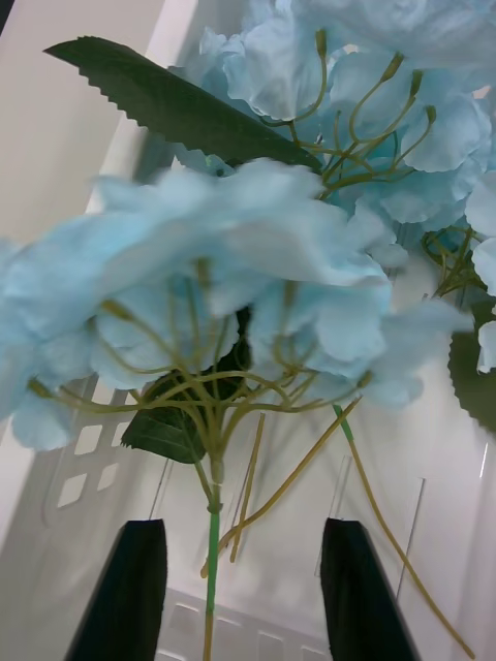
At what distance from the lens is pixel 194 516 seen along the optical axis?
25.1 cm

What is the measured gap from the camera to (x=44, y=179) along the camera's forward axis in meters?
0.303

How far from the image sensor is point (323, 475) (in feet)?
0.826

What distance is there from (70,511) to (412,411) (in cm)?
20.4

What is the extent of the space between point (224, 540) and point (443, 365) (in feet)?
0.580

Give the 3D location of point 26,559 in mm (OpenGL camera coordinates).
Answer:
(-96, -100, -175)

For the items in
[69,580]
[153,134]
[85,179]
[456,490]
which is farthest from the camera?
[85,179]

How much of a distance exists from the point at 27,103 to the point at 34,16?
3.14 inches

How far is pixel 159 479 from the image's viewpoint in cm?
25.6

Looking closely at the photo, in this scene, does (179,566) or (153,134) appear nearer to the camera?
(153,134)

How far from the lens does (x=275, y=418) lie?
0.259m

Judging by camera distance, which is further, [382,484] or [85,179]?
[85,179]

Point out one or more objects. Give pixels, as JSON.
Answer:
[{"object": "blue flowers", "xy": [249, 257]}]

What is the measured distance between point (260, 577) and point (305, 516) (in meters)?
0.046

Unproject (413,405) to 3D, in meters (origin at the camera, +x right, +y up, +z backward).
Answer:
(0.106, -0.047, -0.256)

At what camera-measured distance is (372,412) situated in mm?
257

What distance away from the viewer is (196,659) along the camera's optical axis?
20.3 cm

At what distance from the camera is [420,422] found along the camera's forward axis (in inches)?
9.99
